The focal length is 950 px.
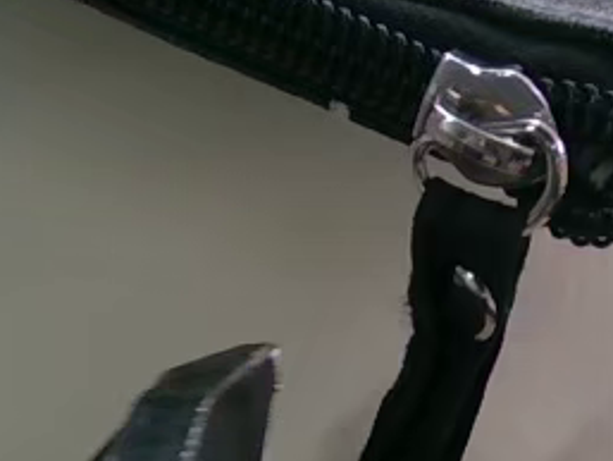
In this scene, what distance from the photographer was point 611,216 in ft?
0.332

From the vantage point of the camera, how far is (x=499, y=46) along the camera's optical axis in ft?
0.318

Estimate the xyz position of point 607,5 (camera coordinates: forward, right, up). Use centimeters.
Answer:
(10.6, 3.5, 2.6)

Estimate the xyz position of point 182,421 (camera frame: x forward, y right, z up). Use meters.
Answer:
(0.078, -0.010, -0.016)

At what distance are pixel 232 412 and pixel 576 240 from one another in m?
0.043

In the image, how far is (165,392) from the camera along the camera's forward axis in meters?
0.083

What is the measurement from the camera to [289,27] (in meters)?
0.100

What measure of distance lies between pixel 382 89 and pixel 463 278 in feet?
0.070

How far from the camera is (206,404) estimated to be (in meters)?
0.082

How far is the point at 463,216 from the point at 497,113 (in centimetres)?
1.1

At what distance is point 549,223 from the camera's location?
9.9 cm

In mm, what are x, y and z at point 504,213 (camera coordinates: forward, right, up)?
(94, 20, 2)

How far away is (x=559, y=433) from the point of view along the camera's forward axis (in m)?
0.111

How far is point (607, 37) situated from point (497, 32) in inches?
0.46

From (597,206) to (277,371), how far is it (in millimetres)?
41

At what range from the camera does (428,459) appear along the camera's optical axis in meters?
0.093

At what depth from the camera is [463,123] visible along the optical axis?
3.63 inches
